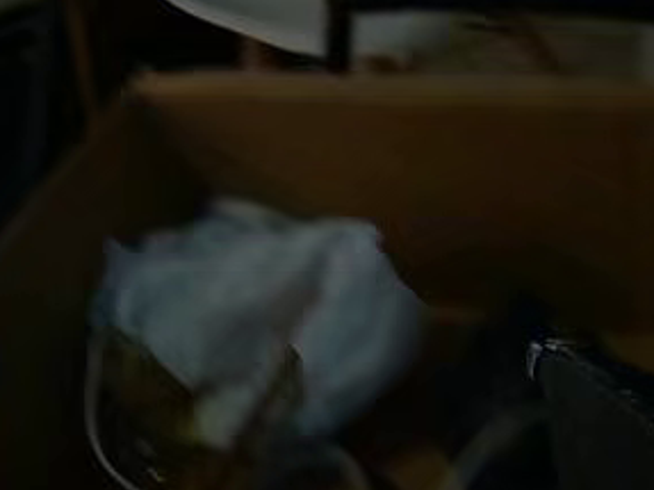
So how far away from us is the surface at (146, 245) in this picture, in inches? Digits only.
23.1
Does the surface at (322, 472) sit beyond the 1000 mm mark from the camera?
no
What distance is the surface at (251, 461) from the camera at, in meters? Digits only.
0.543
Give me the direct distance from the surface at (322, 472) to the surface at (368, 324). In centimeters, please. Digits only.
10.5
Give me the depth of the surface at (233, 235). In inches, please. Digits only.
22.5
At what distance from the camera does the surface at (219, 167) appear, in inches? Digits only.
23.5
